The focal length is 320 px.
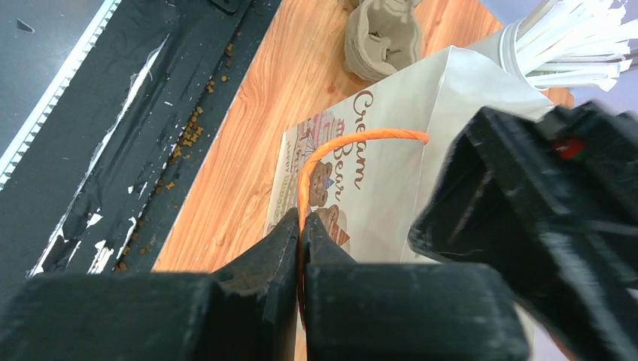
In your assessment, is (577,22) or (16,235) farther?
(577,22)

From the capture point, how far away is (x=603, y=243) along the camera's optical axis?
94 millimetres

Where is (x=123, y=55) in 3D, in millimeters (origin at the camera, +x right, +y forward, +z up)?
(-209, 347, 134)

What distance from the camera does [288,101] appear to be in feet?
1.431

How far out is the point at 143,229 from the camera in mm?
353

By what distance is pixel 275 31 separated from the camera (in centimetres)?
43.4

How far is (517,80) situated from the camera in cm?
22.0

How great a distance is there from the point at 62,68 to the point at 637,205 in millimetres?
435

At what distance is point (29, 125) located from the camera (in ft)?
1.012

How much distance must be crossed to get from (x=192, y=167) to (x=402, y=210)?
0.282 meters

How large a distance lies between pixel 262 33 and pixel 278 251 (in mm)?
413

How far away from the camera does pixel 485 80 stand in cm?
20.5

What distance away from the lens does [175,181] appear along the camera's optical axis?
37.3 centimetres

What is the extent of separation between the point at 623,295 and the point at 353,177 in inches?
6.33

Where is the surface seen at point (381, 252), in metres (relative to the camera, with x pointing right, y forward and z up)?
(0.038, 0.187, -0.043)

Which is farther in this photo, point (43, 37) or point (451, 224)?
point (43, 37)

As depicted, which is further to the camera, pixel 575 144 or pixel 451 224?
pixel 451 224
